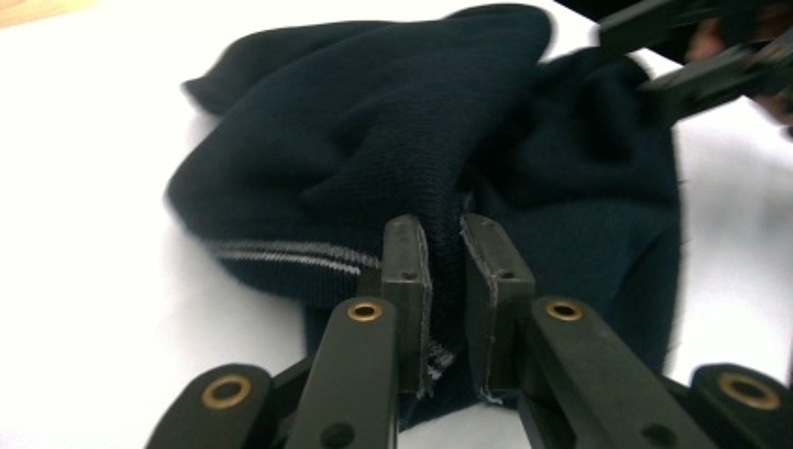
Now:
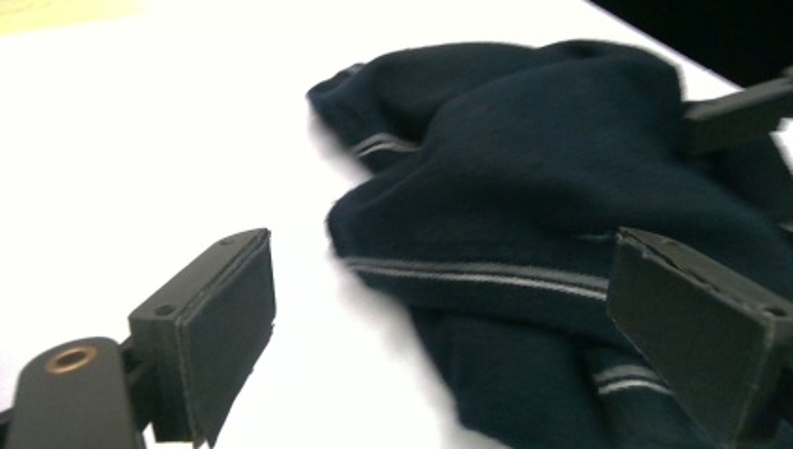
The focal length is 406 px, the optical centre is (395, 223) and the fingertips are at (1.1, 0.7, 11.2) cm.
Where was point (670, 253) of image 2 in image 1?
[476, 230]
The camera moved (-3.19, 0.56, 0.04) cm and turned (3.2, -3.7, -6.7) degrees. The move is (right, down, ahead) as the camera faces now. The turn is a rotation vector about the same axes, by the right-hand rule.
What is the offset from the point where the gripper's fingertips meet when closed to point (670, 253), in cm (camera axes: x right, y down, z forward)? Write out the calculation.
Match in image 1: (476, 230)
Lens distortion: small
Without the rotation = (476, 230) rotated by (-3.2, 3.7, 6.7) degrees = (501, 264)
Shift in x = 501 - 670 = -169 px
Pixels from centre = 501 - 395 = 106 px
Depth = (focal length * move right - pixels from centre * move ahead) / shift = (406 * (-3.19) - 106 * 0.04) / (-169) = (-1295.14 - 4.24) / (-169) = -1299.38 / (-169) = 7.7 cm
Right of the camera = (x - centre x) * depth / focal length = (670 - 395) * 7.7 / 406 = 5.2 cm
Down from the camera = (y - centre y) * depth / focal length = (253 - 223) * 7.7 / 406 = 0.6 cm
From the fingertips = (right, down, depth) - fingertips = (5.2, 0.6, 7.7) - (1.1, 0.7, 11.2) = (4.1, -0.1, -3.5) cm
Between the fingers? maybe
